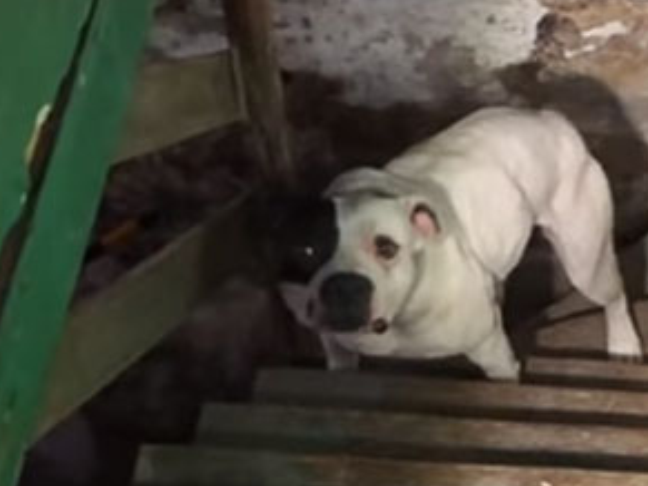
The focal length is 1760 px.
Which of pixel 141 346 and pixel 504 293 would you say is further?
pixel 504 293

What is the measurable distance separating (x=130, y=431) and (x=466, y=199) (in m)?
0.83

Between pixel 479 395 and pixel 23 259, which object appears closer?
pixel 23 259

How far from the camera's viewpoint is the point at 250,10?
288 centimetres

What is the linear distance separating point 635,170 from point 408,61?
50 centimetres

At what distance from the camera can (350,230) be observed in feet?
8.29

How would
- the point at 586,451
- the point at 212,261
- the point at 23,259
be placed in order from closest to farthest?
1. the point at 23,259
2. the point at 586,451
3. the point at 212,261

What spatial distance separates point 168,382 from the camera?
326 centimetres

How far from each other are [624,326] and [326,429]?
34.0 inches

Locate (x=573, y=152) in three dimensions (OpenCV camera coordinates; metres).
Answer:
(0.41, -0.15, 2.89)

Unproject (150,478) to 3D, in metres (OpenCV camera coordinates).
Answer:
(-0.22, 0.31, 2.32)

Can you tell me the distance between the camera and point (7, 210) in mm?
1720

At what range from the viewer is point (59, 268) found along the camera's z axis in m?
1.92

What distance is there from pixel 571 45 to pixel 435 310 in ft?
2.10

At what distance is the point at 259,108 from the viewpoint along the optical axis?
3026mm

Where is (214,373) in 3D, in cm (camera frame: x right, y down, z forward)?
(-20, 24, 328)

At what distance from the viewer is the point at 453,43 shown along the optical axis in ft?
10.1

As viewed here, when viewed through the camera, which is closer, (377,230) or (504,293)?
(377,230)

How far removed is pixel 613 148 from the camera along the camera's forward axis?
3232mm

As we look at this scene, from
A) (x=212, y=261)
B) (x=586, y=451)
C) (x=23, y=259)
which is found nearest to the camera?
(x=23, y=259)

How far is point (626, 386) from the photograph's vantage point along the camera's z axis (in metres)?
2.97

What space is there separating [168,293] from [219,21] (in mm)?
611

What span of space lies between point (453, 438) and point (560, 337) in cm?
82
